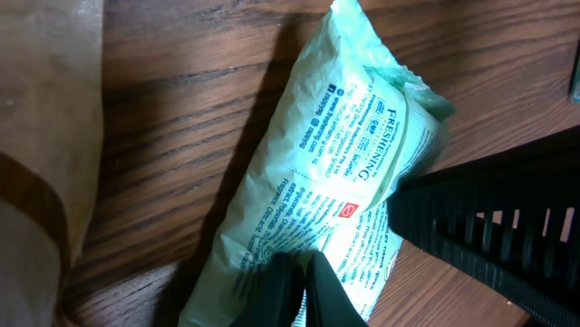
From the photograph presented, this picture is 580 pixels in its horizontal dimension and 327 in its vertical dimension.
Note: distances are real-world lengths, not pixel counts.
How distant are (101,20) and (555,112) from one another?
0.272 m

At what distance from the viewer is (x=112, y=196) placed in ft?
0.254

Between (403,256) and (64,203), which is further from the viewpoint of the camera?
(403,256)

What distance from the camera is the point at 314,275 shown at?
0.246ft

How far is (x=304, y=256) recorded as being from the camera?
88 millimetres

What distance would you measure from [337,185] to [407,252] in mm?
107

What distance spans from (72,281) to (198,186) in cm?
4.1

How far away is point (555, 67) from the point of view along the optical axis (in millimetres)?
187

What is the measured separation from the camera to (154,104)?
7.6cm

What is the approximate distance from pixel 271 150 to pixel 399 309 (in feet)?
0.493

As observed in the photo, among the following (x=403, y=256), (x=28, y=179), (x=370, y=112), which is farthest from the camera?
(x=403, y=256)

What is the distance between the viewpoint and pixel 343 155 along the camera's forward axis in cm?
7.6

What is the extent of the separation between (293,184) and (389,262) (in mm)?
62

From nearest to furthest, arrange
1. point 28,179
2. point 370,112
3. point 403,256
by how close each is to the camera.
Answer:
point 28,179 < point 370,112 < point 403,256

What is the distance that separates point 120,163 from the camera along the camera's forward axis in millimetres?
76

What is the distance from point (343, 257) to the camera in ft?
0.327

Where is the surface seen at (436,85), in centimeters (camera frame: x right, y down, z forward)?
(6.6, -3.5, 13.2)

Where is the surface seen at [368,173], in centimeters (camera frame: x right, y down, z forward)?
(2.1, 0.3, 8.1)

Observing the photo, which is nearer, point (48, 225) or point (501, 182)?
point (48, 225)

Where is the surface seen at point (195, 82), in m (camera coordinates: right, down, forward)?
(-0.026, -0.022, 0.079)

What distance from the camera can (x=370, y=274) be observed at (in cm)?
10.9

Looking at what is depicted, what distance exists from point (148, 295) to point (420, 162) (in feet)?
0.321
